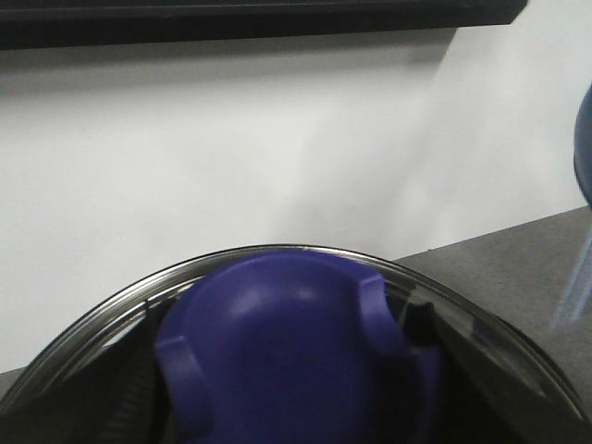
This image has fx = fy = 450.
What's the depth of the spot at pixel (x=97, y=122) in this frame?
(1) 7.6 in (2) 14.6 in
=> 2
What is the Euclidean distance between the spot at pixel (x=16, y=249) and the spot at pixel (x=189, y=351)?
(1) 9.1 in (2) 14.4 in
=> 2
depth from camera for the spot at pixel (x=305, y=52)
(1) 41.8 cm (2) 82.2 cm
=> 1
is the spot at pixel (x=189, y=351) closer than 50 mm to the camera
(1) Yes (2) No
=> 2
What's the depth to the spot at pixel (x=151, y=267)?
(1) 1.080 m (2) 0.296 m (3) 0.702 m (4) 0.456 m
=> 4
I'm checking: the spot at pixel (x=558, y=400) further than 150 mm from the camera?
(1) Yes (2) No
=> 2
